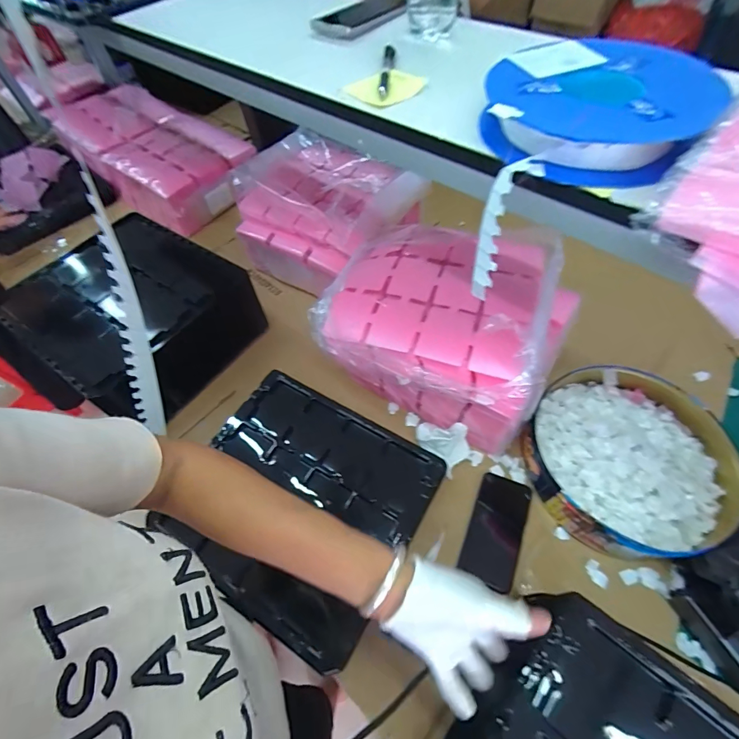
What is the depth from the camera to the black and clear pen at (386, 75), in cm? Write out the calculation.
Edge pixels: (391, 45), (382, 100)
Actual size across the view ~ 7.1 cm
Size in the image = sqrt((391 - 382)**2 + (100 - 45)**2) = 56 px
Focal length ~ 400 px
Depth = focal length * actual size / size in the image = 400 * 7.1 / 56 = 50.7 cm
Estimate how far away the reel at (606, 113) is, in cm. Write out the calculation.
Edge pixels: (484, 83), (732, 101)
Actual size across the view ~ 24.1 cm
Size in the image = sqrt((732 - 484)**2 + (101 - 83)**2) = 249 px
Depth = focal length * actual size / size in the image = 400 * 24.1 / 249 = 38.7 cm
